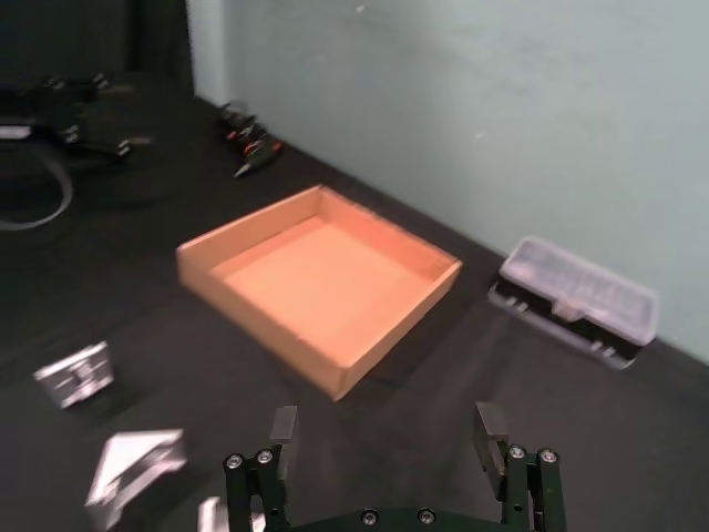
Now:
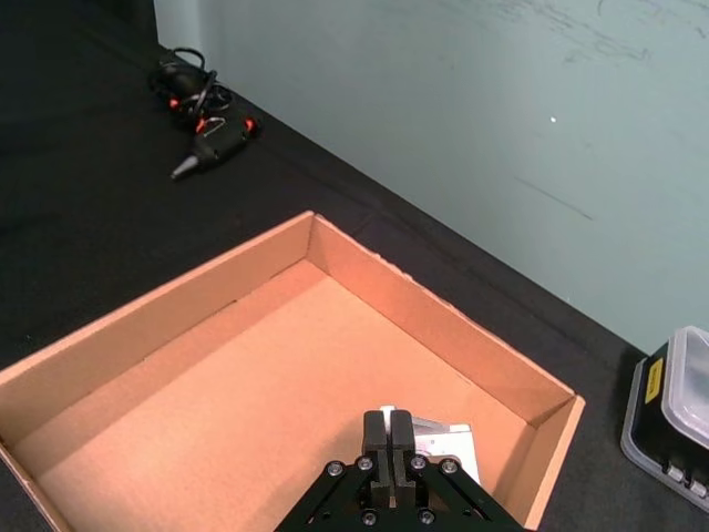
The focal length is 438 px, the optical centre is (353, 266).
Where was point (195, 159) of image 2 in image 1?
[248, 165]
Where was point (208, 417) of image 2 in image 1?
[273, 276]
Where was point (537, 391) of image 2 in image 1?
[438, 265]
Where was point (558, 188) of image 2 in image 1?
[490, 182]
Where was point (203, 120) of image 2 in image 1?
[250, 144]
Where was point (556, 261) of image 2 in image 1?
[496, 236]
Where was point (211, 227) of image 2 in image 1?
[261, 201]
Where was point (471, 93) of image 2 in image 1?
[425, 121]
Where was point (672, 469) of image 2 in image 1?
[509, 301]
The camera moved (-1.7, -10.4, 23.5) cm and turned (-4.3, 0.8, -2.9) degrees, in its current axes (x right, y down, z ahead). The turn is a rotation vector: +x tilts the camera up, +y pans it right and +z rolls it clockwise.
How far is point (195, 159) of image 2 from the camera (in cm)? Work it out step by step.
Same point in image 1: (248, 165)
Lens distortion: small
Corrected for the turn = (248, 165) rotated by (4.3, -0.8, 2.9) degrees = (245, 124)
Parallax in x = 245 - 195 = 50 px
Pixels from centre = 245 - 353 = -108 px
Depth = (focal length × move right - pixels from centre × move ahead) / parallax = (438 × (-1.7) - (-108) × 23.5) / 50 = (-744.6 - (-2538)) / 50 = 1793.4 / 50 = 35.9 cm
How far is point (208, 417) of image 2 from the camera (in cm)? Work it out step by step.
Same point in image 1: (273, 276)
Lens distortion: small
Corrected for the turn = (273, 276) rotated by (4.3, -0.8, 2.9) degrees = (267, 239)
Parallax in y = 239 - 417 = -178 px
Pixels from centre = 239 - 266 = -27 px
Depth = (focal length × move down - pixels from centre × move ahead) / parallax = (438 × (-10.4) - (-27) × 23.5) / (-178) = (-4555.2 - (-634.5)) / (-178) = -3920.7 / (-178) = 22.0 cm
